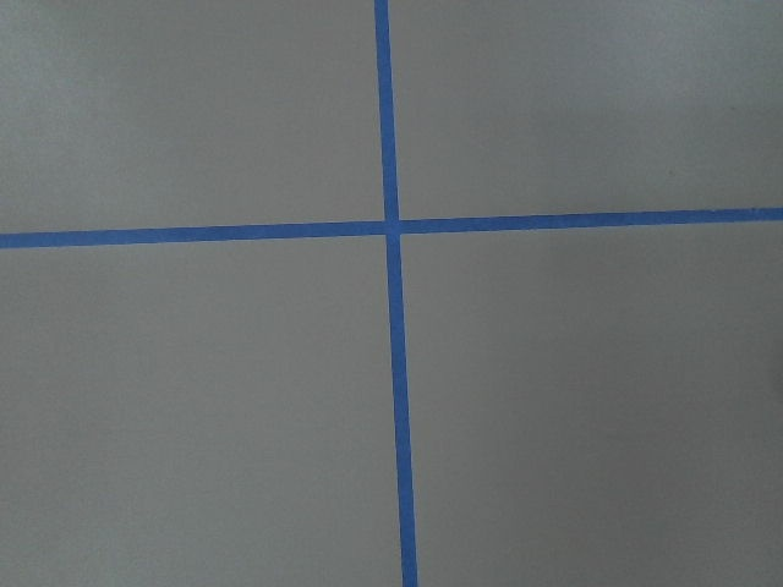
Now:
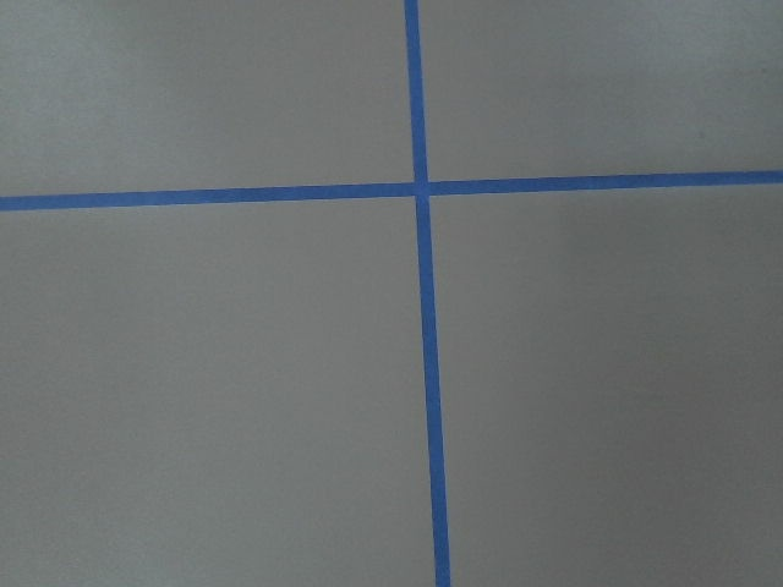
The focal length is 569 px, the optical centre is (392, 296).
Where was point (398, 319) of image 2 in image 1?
[368, 360]
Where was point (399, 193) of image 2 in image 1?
[370, 232]
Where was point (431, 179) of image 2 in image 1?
[402, 217]
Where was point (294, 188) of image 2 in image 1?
[262, 227]
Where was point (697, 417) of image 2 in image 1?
[666, 456]
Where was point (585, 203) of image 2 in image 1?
[556, 242]
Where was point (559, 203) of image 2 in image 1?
[530, 242]
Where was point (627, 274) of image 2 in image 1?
[597, 313]
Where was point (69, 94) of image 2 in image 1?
[28, 129]
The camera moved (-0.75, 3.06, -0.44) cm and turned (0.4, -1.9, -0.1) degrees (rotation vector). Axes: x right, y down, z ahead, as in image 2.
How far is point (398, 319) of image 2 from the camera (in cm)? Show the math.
Same point in image 1: (368, 360)
Lens distortion: small
Without the rotation = (368, 360) rotated by (-0.4, 1.9, 0.1) degrees = (387, 364)
Shift in y = 364 - 319 = 45 px
Pixels from centre = 364 - 296 = 68 px
Depth = (focal length · move down - pixels from centre · move ahead) / shift = (569 · 3.06 - 68 · (-0.44)) / 45 = (1741.14 - (-29.92)) / 45 = 1771.06 / 45 = 39.4 cm
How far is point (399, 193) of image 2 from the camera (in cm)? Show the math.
Same point in image 1: (370, 232)
Lens distortion: small
Without the rotation = (370, 232) rotated by (-0.4, 1.9, 0.1) degrees = (389, 236)
Shift in y = 236 - 193 = 43 px
Pixels from centre = 236 - 296 = -60 px
Depth = (focal length · move down - pixels from centre · move ahead) / shift = (569 · 3.06 - (-60) · (-0.44)) / 43 = (1741.14 - 26.4) / 43 = 1714.74 / 43 = 39.9 cm
